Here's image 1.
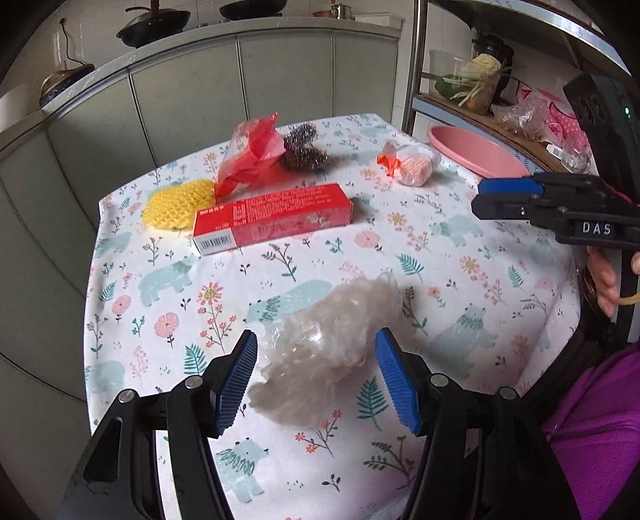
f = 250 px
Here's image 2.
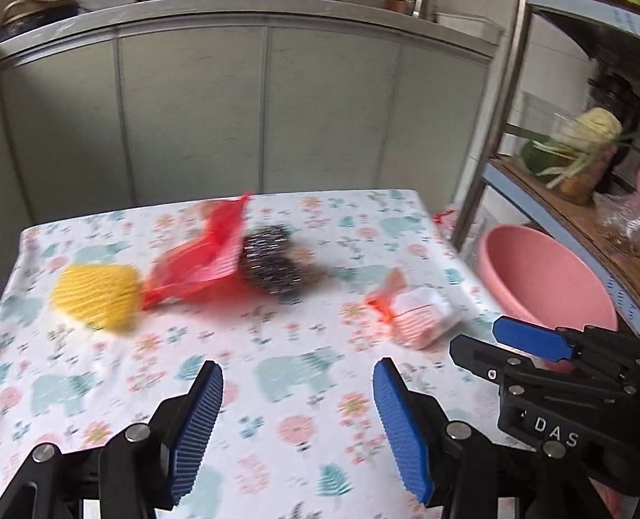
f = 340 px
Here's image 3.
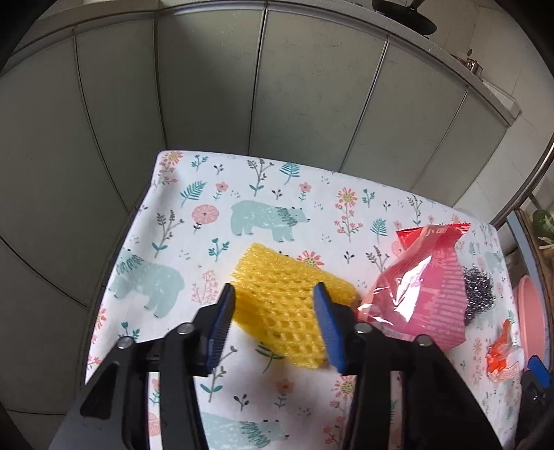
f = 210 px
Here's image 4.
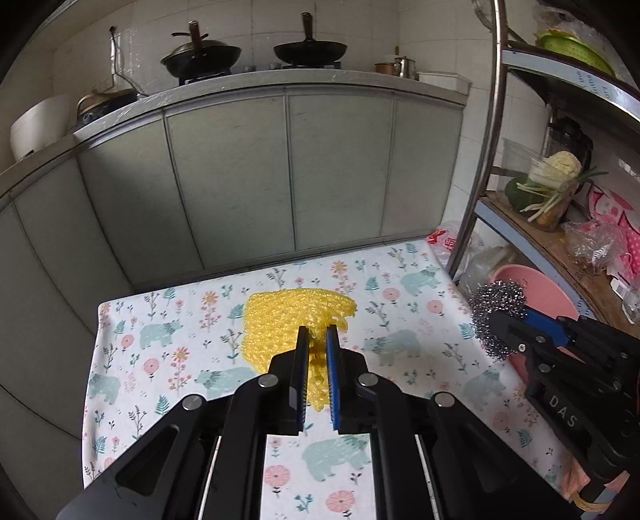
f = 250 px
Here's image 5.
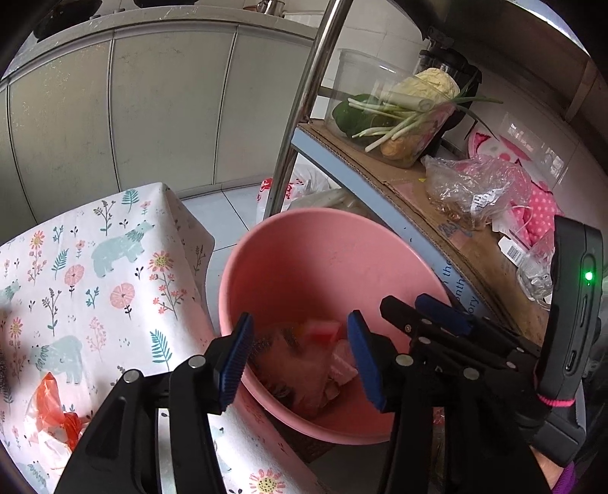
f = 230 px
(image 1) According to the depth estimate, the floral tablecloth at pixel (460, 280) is 178 millimetres from the camera.
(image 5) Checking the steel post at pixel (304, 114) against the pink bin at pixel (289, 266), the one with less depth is the pink bin.
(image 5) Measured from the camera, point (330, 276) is 310 millimetres away.
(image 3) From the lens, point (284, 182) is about 193 millimetres away.
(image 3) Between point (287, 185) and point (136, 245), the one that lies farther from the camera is point (287, 185).
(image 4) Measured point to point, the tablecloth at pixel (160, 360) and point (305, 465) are 192 millimetres apart.
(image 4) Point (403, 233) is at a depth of 1155 millimetres.
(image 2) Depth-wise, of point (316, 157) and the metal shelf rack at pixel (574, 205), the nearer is the metal shelf rack at pixel (574, 205).
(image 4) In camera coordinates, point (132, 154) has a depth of 573 millimetres.
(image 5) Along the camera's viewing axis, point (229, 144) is 807 millimetres out.
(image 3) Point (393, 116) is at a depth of 623 millimetres.
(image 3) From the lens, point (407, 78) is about 483 millimetres away.
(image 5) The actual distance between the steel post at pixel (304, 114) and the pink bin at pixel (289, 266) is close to 290 millimetres.
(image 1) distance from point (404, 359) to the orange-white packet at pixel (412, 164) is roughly 231 millimetres
